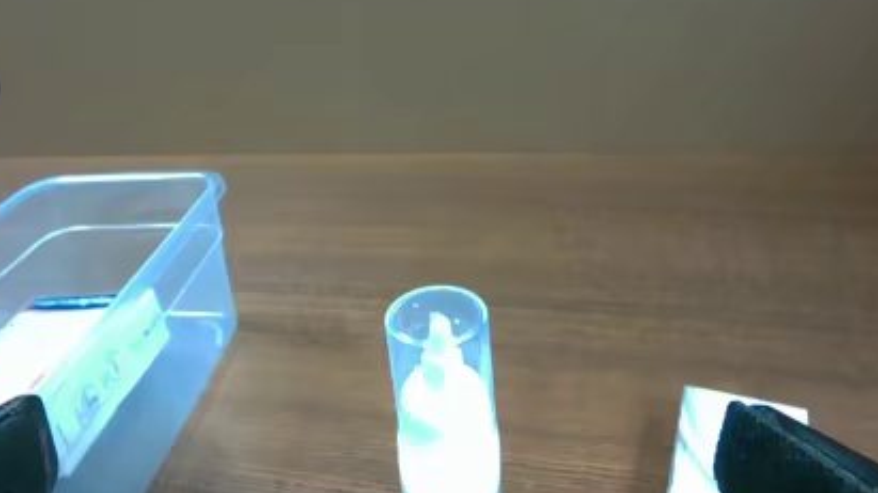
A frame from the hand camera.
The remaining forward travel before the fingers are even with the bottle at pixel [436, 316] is 8.1 cm.
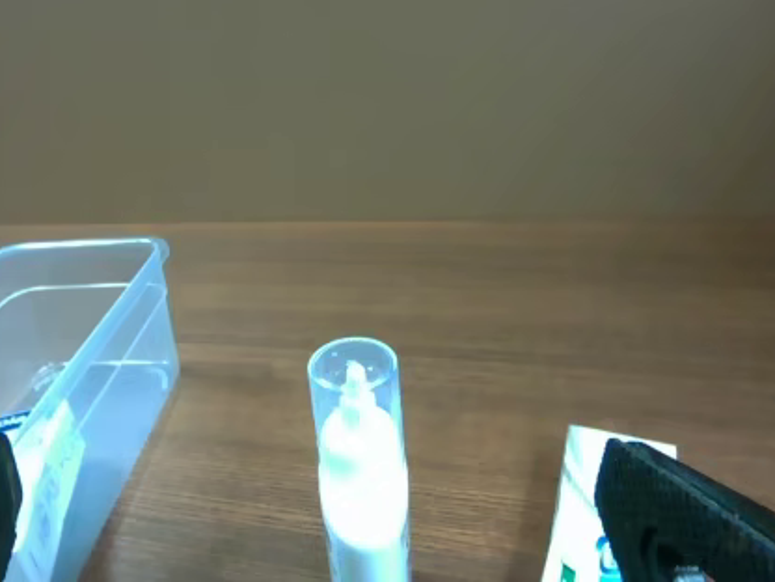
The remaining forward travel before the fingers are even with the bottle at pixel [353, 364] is 7.9 cm.
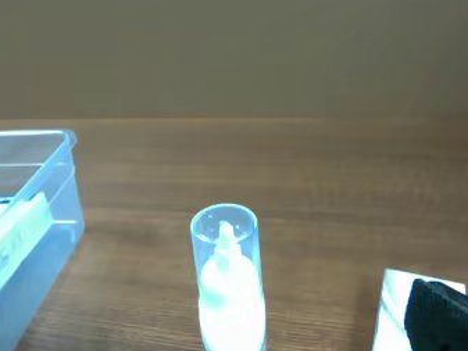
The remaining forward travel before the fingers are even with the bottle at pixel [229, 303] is 7.4 cm.
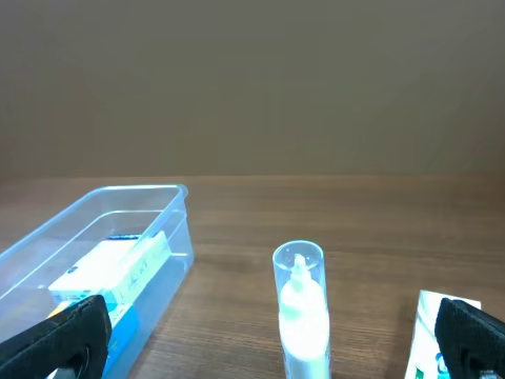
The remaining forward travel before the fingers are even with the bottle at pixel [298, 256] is 8.9 cm.
